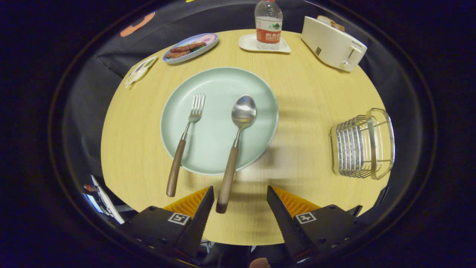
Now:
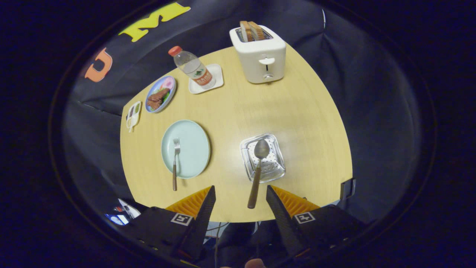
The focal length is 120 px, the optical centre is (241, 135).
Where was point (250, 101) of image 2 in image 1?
[325, 78]
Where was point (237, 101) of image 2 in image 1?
[311, 74]
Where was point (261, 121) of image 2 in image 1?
[340, 104]
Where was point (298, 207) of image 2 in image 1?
on the gripper
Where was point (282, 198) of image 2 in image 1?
on the gripper
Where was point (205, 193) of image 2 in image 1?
on the gripper
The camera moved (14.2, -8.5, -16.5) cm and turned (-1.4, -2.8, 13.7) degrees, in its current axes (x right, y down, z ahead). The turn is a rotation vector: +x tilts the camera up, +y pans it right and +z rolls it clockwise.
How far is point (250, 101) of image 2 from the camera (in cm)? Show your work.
Match in image 1: (325, 78)
Lens distortion: too large to triangulate
Depth by eye ≈ 35.3 cm
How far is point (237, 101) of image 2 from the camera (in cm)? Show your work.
Match in image 1: (311, 74)
Lens distortion: too large to triangulate
Depth by eye ≈ 36.1 cm
